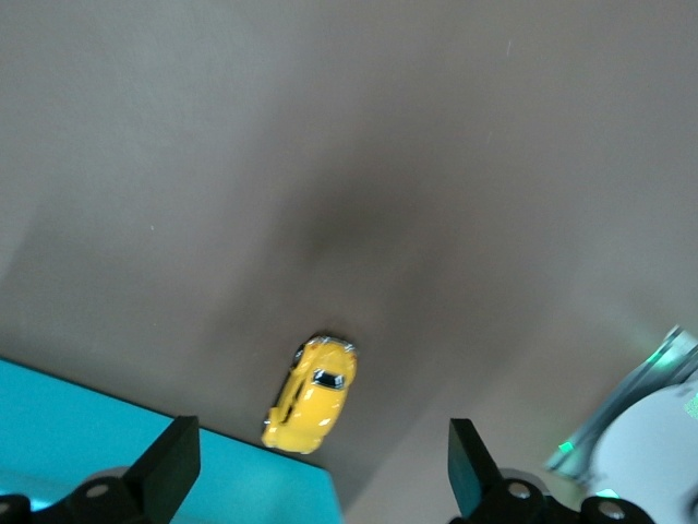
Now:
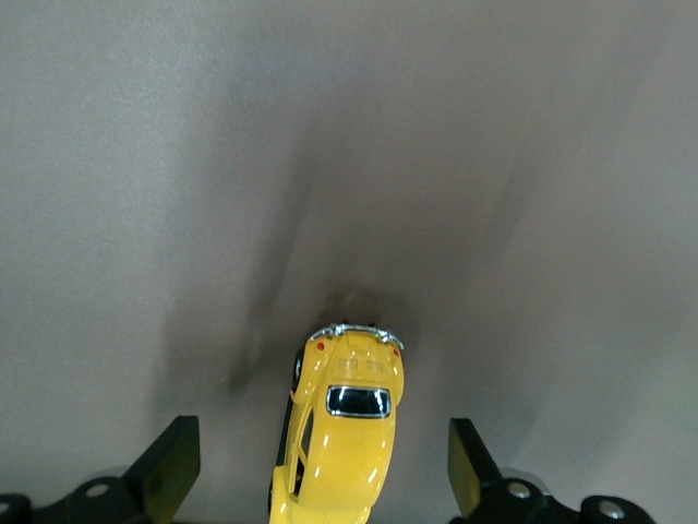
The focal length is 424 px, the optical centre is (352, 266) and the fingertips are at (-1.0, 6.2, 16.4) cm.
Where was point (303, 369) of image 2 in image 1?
[302, 358]
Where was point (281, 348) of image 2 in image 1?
[290, 343]
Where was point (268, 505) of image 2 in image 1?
[262, 428]
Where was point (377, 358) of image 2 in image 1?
[342, 359]
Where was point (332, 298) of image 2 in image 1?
[324, 321]
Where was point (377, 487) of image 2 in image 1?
[329, 428]
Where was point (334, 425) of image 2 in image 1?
[313, 390]
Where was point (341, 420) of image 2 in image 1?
[317, 388]
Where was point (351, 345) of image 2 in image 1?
[330, 349]
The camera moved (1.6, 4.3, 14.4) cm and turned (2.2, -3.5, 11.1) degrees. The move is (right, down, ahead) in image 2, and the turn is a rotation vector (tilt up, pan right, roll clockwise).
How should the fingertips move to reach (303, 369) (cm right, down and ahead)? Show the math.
In image 1: (302, 358)
Lens distortion: small
With the camera's turn undone = (302, 358) rotated by (-2.2, 3.5, -11.1) degrees = (348, 380)
Disparity in x = 348 − 303 = 45 px
Pixels from centre = 348 − 352 = -4 px
Depth = (focal length × move right − pixels from centre × move ahead) / disparity = (424 × 1.6 − (-4) × 14.4) / 45 = (678.4 − (-57.6)) / 45 = 736 / 45 = 16.4 cm
Right of the camera = (x − centre x) × depth / focal length = (303 − 352) × 16.4 / 424 = -1.9 cm
Down from the camera = (y − centre y) × depth / focal length = (369 − 266) × 16.4 / 424 = 4.0 cm
From the fingertips = (right, down, depth) − fingertips = (-1.9, 4.0, 16.4) − (-1.0, 6.2, 16.4) = (-0.9, -2.2, 0.0) cm
If I closed now, would that point be between the fingertips? no
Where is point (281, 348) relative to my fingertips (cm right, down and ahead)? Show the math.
In image 1: (290, 343)
Lens distortion: small
With the camera's turn undone = (290, 343) rotated by (-2.2, 3.5, -11.1) degrees = (333, 367)
Disparity in x = 333 − 281 = 52 px
Pixels from centre = 333 − 352 = -19 px
Depth = (focal length × move right − pixels from centre × move ahead) / disparity = (424 × 1.6 − (-19) × 14.4) / 52 = (678.4 − (-273.6)) / 52 = 952 / 52 = 18.3 cm
Right of the camera = (x − centre x) × depth / focal length = (281 − 352) × 18.3 / 424 = -3.1 cm
Down from the camera = (y − centre y) × depth / focal length = (348 − 266) × 18.3 / 424 = 3.5 cm
From the fingertips = (right, down, depth) − fingertips = (-3.1, 3.5, 18.3) − (-1.0, 6.2, 16.4) = (-2.1, -2.7, 1.9) cm
If I closed now, would that point be between the fingertips? no
